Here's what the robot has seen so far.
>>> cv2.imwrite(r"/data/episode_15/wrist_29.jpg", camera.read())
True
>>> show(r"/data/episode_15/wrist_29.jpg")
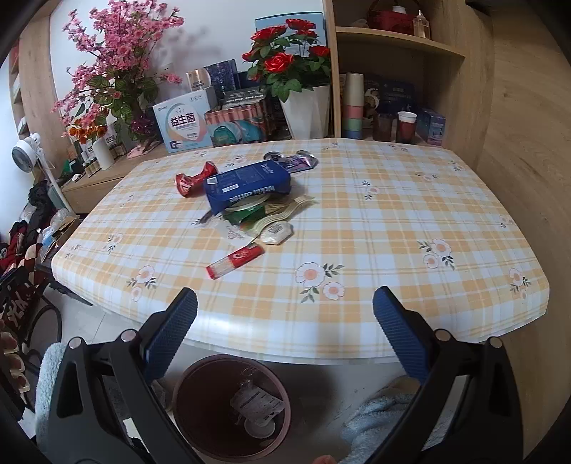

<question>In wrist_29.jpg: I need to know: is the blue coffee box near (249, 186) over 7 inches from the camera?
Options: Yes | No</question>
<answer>Yes</answer>
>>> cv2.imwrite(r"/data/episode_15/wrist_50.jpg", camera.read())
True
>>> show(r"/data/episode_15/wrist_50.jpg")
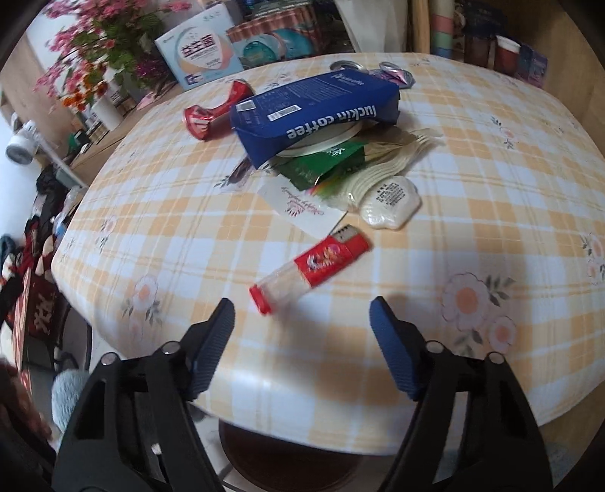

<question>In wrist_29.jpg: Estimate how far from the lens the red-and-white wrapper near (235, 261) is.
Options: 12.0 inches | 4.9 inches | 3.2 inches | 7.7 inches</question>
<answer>12.0 inches</answer>
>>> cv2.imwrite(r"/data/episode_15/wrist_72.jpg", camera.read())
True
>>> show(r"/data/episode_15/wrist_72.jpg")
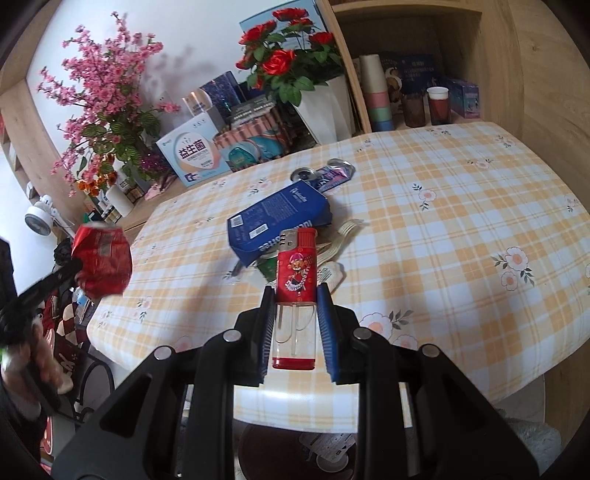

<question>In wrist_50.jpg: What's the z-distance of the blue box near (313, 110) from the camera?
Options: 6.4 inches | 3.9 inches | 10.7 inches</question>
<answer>6.4 inches</answer>
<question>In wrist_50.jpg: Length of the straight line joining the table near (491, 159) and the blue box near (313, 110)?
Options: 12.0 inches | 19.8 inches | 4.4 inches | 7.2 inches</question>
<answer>7.2 inches</answer>
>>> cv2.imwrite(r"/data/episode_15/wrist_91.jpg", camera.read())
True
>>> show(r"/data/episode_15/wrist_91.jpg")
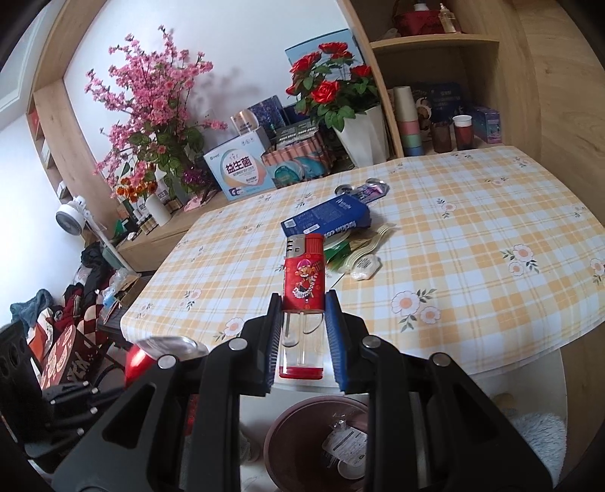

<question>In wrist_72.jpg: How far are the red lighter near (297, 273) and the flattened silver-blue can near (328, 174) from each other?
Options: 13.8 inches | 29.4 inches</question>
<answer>13.8 inches</answer>
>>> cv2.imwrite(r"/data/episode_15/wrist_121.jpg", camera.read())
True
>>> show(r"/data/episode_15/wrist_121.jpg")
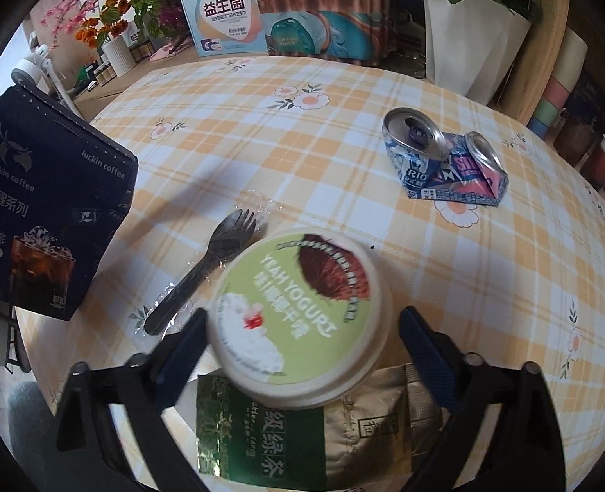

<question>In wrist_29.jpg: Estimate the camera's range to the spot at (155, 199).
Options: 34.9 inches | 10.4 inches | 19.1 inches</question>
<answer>19.1 inches</answer>
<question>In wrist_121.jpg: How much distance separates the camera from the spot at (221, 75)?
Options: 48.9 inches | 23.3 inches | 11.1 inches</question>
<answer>11.1 inches</answer>
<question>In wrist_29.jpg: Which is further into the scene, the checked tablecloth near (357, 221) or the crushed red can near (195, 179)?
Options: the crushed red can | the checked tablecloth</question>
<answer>the crushed red can</answer>
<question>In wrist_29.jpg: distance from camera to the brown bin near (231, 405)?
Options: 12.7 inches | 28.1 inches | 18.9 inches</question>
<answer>18.9 inches</answer>
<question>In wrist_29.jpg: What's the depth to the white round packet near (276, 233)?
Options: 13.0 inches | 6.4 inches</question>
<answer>13.0 inches</answer>
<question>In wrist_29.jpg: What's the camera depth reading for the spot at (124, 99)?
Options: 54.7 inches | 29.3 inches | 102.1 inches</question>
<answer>29.3 inches</answer>
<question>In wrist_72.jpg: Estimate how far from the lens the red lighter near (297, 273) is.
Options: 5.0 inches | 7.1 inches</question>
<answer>5.0 inches</answer>
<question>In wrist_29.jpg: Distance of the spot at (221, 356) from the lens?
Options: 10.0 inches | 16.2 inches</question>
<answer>16.2 inches</answer>
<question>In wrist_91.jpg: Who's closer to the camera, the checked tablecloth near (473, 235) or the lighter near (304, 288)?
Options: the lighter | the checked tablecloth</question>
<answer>the lighter</answer>
